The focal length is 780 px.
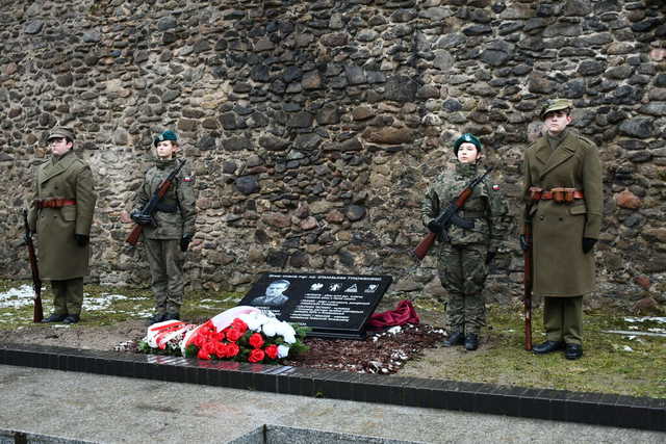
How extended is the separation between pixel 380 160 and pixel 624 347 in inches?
144

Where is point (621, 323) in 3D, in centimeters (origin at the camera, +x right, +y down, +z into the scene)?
(274, 97, 736)

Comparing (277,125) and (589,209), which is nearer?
(589,209)

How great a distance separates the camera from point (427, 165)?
344 inches

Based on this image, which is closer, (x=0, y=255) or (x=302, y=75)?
(x=302, y=75)

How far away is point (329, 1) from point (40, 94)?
4786 mm

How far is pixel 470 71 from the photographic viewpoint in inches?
335

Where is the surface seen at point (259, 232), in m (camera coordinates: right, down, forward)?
(-0.91, 0.13, 9.69)

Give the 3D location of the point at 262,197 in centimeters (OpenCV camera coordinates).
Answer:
(-87, -31, 966)

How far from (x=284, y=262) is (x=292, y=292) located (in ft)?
7.80

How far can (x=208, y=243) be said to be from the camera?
10.0 metres

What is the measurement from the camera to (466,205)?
6301 millimetres

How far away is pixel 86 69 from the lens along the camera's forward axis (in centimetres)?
1092

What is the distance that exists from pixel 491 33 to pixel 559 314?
363cm

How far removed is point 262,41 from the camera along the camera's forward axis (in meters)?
9.64

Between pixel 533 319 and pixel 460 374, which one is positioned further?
pixel 533 319

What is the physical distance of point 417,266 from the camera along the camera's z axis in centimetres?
879

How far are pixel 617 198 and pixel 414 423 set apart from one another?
14.4 ft

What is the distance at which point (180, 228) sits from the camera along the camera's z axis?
751 centimetres

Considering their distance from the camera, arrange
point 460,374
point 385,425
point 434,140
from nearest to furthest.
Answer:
point 385,425 < point 460,374 < point 434,140

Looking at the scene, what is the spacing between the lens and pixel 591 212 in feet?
19.0

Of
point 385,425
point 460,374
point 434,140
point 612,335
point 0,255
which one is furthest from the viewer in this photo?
point 0,255

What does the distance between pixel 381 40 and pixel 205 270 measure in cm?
367
